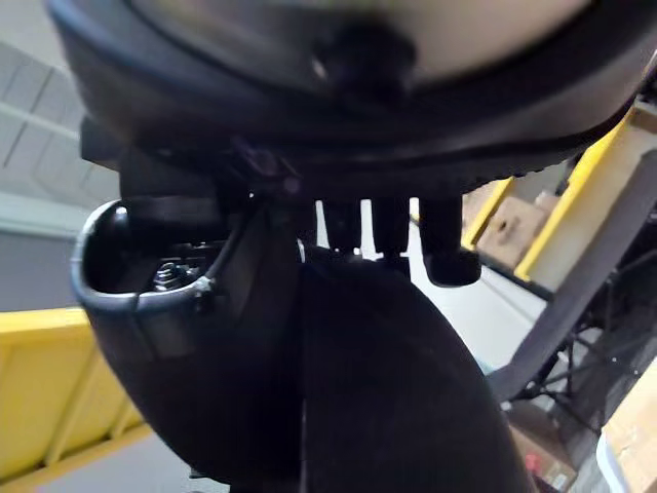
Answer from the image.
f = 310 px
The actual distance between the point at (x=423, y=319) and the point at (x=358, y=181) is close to 37 mm.
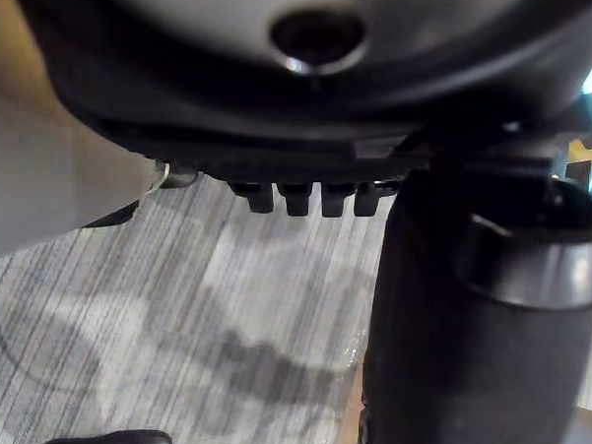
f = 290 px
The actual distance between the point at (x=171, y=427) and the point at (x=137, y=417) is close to 63 mm.
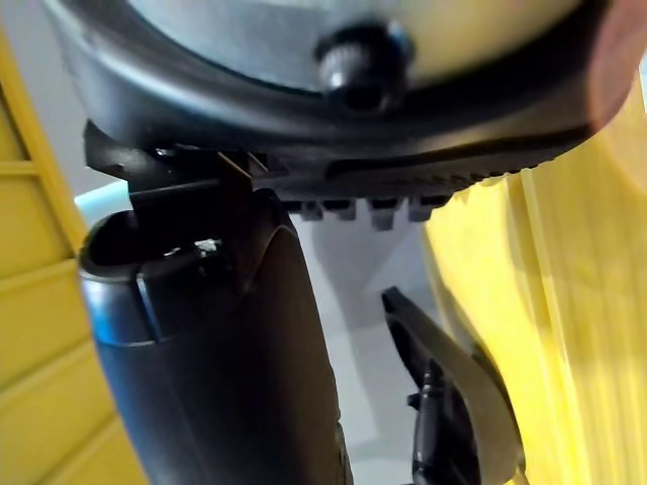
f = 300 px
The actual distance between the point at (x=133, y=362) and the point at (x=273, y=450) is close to 35 mm.
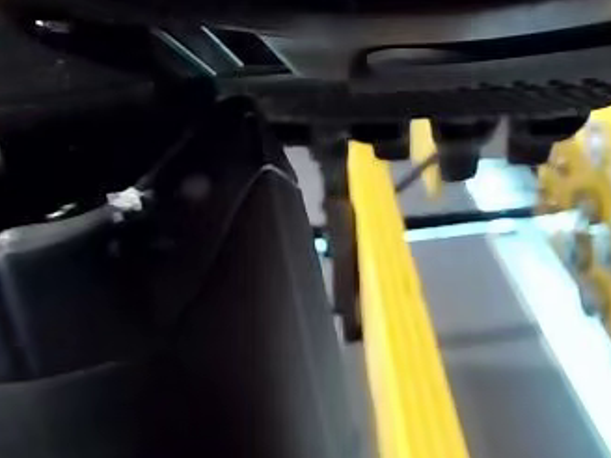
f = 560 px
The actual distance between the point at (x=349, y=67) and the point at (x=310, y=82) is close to 9 mm.
